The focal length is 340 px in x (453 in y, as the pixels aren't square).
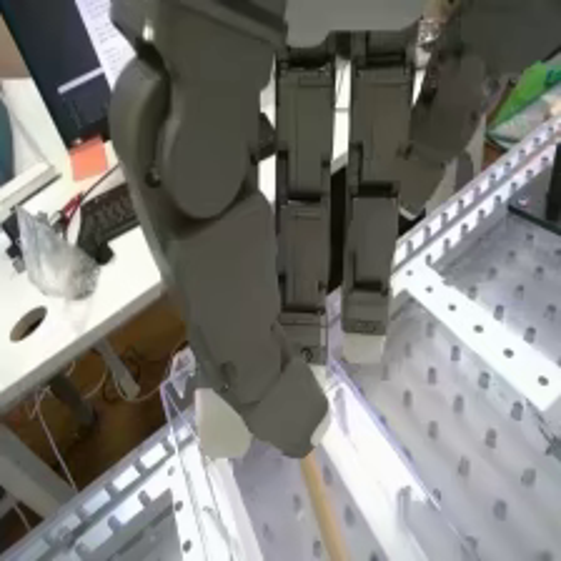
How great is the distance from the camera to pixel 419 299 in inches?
12.24

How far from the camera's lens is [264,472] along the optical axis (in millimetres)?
256

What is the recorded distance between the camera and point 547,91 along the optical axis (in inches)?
61.81

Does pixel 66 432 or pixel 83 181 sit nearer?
pixel 83 181

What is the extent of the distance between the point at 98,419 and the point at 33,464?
853 mm

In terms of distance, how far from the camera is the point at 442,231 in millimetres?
362

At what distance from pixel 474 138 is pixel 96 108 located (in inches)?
35.82

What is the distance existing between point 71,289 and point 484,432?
58.8cm

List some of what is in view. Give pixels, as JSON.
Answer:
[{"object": "clear container", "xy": [396, 459]}, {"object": "tan chopstick", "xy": [321, 507]}]

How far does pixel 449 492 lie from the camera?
216mm

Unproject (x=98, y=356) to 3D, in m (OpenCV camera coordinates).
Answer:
(-0.842, 0.267, 1.551)

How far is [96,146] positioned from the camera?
2.560 ft

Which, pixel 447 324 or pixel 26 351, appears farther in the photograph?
pixel 26 351

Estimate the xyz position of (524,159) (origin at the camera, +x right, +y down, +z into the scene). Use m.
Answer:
(0.278, -0.104, 0.393)

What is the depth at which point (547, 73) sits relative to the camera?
1.609 m

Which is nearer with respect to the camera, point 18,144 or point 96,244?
point 96,244

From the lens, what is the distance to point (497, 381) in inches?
9.78

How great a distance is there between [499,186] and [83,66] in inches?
31.98
